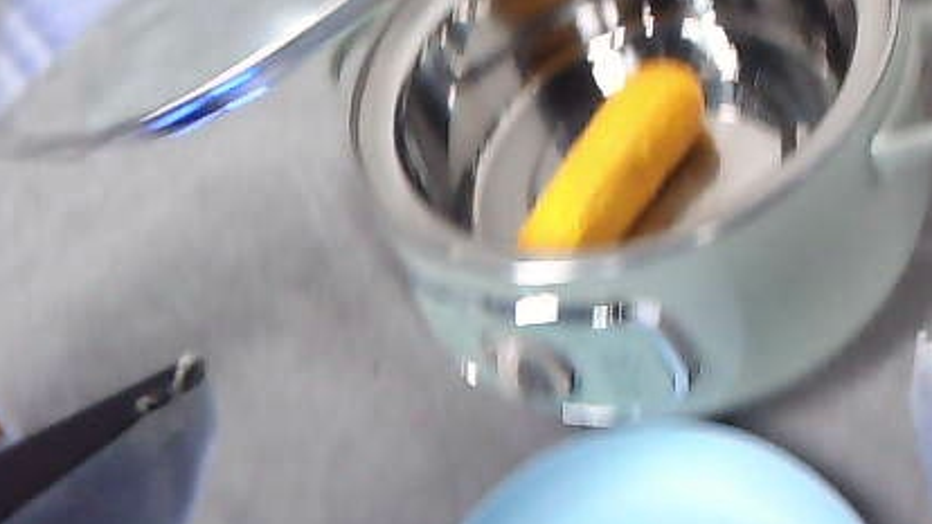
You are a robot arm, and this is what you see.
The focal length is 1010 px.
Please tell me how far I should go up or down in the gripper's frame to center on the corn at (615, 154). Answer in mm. 76 mm down.
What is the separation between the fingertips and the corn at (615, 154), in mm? Approx. 321 mm.
